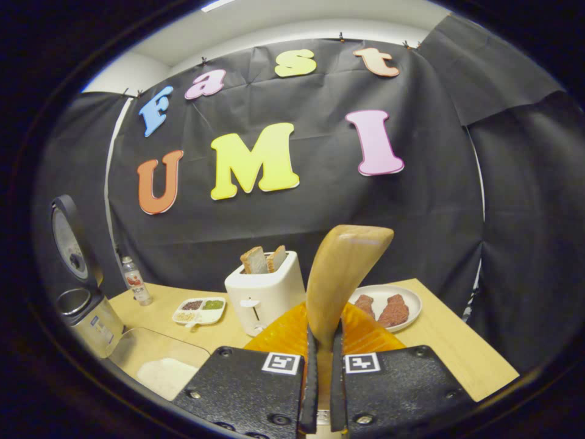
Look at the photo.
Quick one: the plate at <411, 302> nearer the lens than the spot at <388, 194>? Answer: yes
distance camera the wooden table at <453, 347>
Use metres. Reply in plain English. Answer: From the lens, the wooden table at <453, 347> is about 0.182 metres away.
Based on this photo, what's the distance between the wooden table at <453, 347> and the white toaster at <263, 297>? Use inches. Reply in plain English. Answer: distance from the wooden table at <453, 347> to the white toaster at <263, 297> is roughly 14.9 inches
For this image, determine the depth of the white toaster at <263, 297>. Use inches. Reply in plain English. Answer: The distance from the camera to the white toaster at <263, 297> is 13.0 inches.
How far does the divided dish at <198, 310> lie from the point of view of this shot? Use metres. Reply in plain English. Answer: From the lens, the divided dish at <198, 310> is about 0.473 metres away.
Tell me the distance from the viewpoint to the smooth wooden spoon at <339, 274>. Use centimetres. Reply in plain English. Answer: The camera is separated from the smooth wooden spoon at <339, 274> by 8.3 centimetres.
